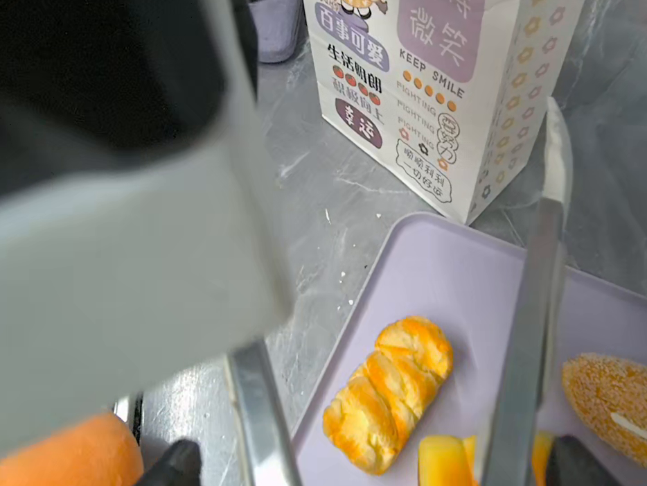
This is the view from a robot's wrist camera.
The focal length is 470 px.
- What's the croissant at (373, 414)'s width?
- 5.5 cm
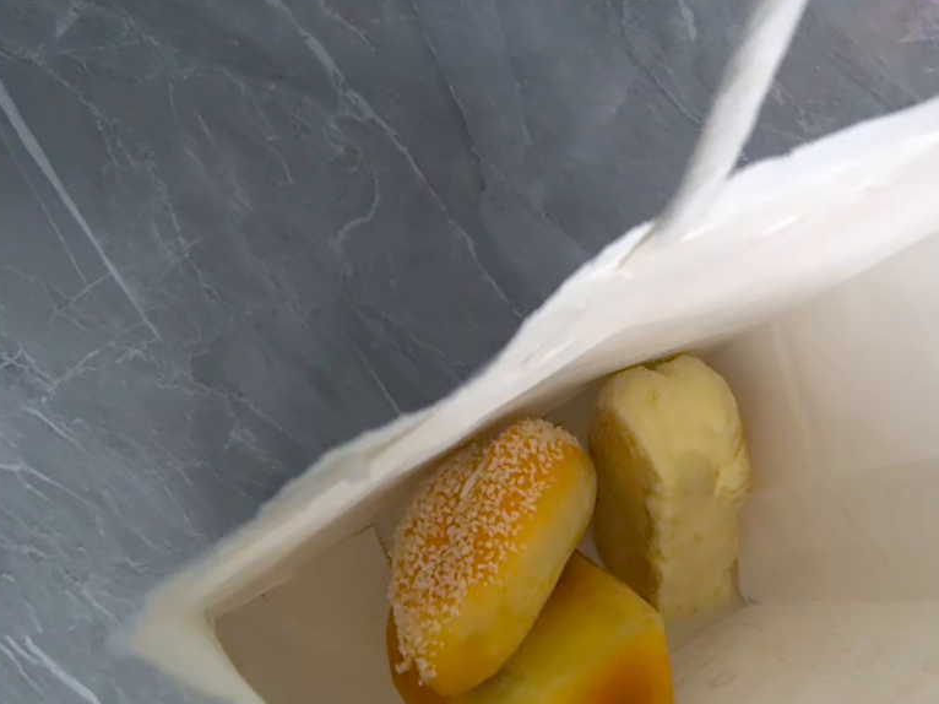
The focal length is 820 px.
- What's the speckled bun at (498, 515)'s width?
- 5.1 cm
